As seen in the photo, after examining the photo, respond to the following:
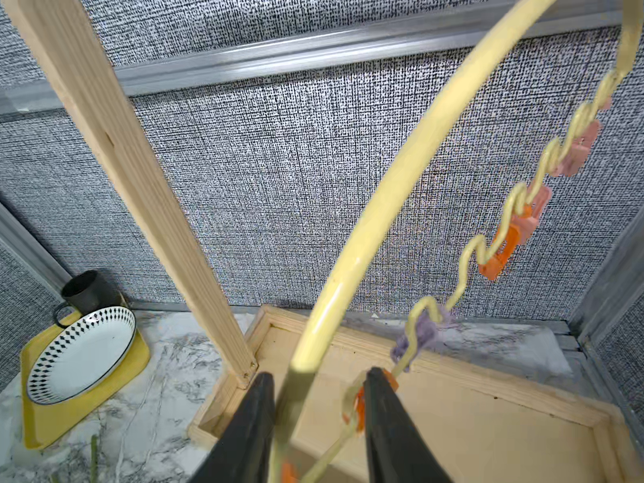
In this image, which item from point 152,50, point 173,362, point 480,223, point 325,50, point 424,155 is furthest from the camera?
point 173,362

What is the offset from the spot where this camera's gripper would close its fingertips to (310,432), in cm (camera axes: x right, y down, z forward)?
(-1.9, 23.9, 34.8)

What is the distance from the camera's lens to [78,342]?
2.005 feet

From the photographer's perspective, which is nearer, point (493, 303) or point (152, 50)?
point (152, 50)

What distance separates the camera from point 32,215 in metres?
0.60

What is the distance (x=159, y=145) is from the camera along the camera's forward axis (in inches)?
17.60

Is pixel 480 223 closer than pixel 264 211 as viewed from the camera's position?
Yes

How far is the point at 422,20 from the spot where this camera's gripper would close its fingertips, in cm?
33.1

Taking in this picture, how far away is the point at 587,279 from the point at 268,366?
576 millimetres

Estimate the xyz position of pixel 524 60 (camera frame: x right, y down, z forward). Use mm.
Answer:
(226, -188, 300)

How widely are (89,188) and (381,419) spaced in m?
0.68

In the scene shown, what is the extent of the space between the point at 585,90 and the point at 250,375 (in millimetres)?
620

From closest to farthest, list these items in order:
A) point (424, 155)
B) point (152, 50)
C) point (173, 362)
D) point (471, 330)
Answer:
1. point (424, 155)
2. point (152, 50)
3. point (471, 330)
4. point (173, 362)

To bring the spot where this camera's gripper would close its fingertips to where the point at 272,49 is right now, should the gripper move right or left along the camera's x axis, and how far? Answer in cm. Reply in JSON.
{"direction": "left", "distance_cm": 5.6}

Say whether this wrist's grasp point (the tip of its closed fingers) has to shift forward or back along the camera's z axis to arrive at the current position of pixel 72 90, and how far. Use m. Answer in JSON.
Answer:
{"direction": "forward", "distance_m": 0.109}

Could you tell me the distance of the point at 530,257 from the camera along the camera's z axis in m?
0.45

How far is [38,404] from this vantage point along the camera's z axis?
50.5cm

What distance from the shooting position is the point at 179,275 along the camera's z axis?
0.33m

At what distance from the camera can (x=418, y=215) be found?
1.453 ft

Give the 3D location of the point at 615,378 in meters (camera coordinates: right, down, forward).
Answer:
(0.475, 0.206, 0.450)

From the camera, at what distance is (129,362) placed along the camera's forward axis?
1.885 feet

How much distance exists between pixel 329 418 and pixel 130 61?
0.58 m

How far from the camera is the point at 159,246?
0.984 feet

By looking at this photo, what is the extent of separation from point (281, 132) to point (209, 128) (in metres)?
0.12

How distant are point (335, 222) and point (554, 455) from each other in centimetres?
43.4

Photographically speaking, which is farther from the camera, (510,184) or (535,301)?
(535,301)

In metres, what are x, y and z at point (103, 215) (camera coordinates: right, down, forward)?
(-0.465, -0.051, 0.566)
